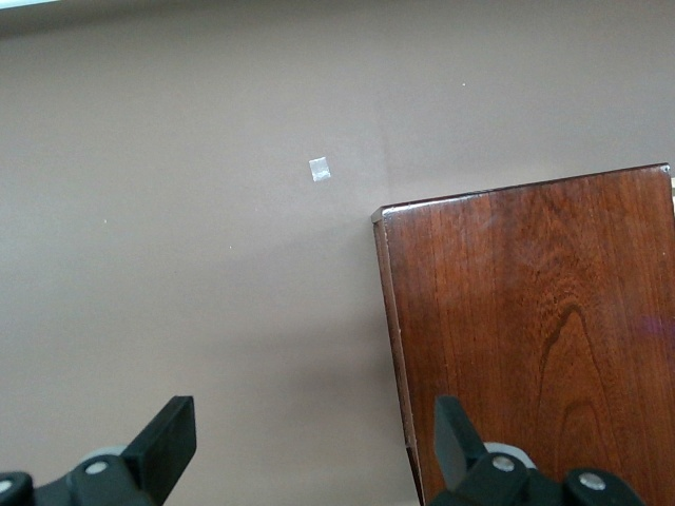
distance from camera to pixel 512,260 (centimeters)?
Pixel 512,260 sits about 35.6 centimeters away.
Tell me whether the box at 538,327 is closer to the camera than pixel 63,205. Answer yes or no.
yes
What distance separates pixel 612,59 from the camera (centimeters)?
Around 54.7 centimeters.
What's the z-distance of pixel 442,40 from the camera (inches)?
21.6 inches or so.
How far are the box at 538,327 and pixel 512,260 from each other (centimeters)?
My estimate is 6.4 centimeters.
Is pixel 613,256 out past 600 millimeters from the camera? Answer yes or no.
no
